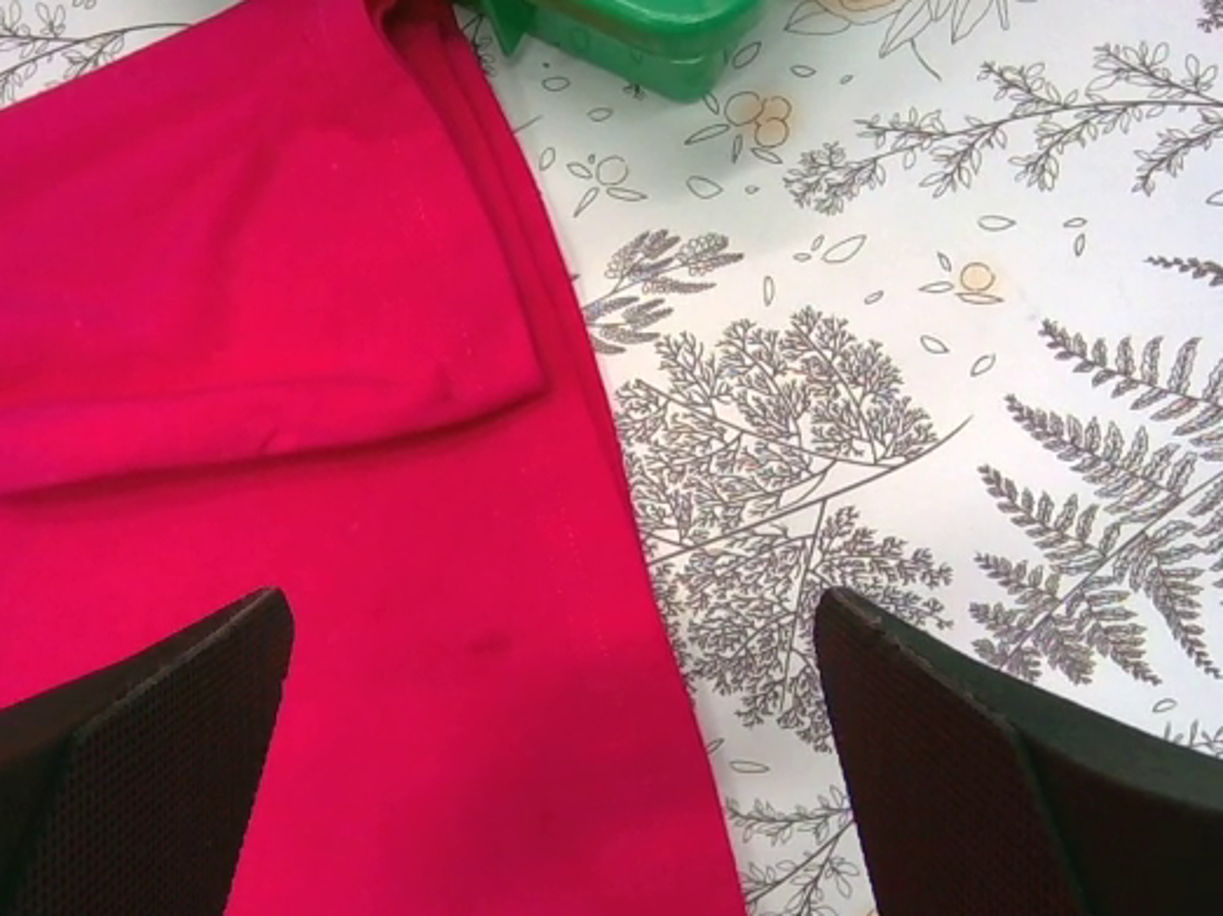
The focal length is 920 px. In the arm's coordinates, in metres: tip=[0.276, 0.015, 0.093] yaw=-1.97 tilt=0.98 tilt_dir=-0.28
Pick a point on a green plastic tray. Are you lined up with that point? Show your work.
Green plastic tray: at (659, 3)
Where the gripper would land if lowered straight down: (611, 601)
Gap right in the picture ≈ 0.018 m
Gap up in the picture ≈ 0.115 m
Picture right, in the arm's axes = (cos(yaw), sin(yaw)) = (cos(-1.97), sin(-1.97)) = (-0.389, -0.921)
Picture up, in the arm's axes = (-sin(yaw), cos(yaw)) = (0.921, -0.389)
Move = gap right * picture right + gap up * picture up = 0.018 * (-0.389, -0.921) + 0.115 * (0.921, -0.389) = (0.099, -0.061) m
New position = tip + move = (0.276, 0.015) + (0.099, -0.061) = (0.375, -0.046) m
Length of the move = sqrt(0.099^2 + (-0.061)^2) = 0.116 m
Lined up (within 0.02 m)? 0.116 >= 0.02, so no
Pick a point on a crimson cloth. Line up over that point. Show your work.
Crimson cloth: at (216, 324)
Where the gripper would land if lowered straight down: (611, 601)
Gap right in the picture ≈ -0.106 m
Gap up in the picture ≈ 0.073 m
Picture right, in the arm's axes = (cos(yaw), sin(yaw)) = (cos(-1.97), sin(-1.97)) = (-0.389, -0.921)
Picture up, in the arm's axes = (-sin(yaw), cos(yaw)) = (0.921, -0.389)
Move = gap right * picture right + gap up * picture up = -0.106 * (-0.389, -0.921) + 0.073 * (0.921, -0.389) = (0.108, 0.069) m
New position = tip + move = (0.276, 0.015) + (0.108, 0.069) = (0.384, 0.084) m
Length of the move = sqrt(0.108^2 + 0.069^2) = 0.128 m
Lined up before the move (within 0.02 m)? 0.128 >= 0.02, so no
